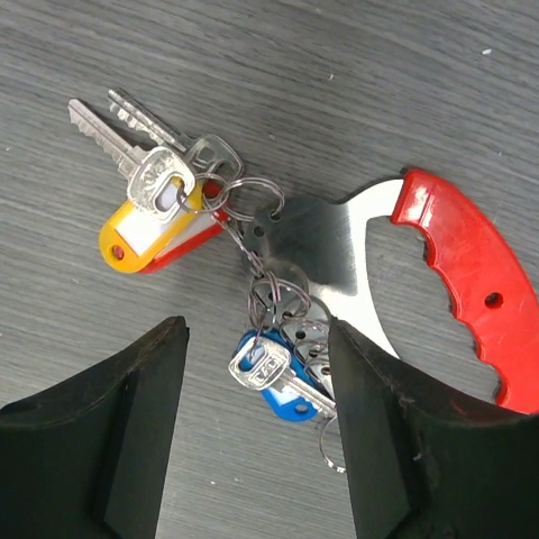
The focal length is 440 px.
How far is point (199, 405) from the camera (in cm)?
19.5
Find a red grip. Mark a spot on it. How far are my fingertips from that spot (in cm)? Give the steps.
Where the fingertips would meet: at (255, 327), depth ≈ 14.9 cm
Red grip: at (494, 298), depth ≈ 17.1 cm
Ahead = object depth − fingertip depth = 17.1 − 14.9 = 2.2 cm
Right of the fingertips ≈ 9.3 cm
Down from the fingertips ≈ -0.9 cm
Straight-line distance = √(ahead² + right² + down²) = √(2.2² + 9.3² + (-0.9)²) = 9.6 cm
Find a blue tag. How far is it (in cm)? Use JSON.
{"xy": [286, 403], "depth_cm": 19.1}
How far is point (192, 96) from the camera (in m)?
0.149
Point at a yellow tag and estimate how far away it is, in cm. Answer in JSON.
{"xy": [131, 236], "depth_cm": 16.2}
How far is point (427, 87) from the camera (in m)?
0.144
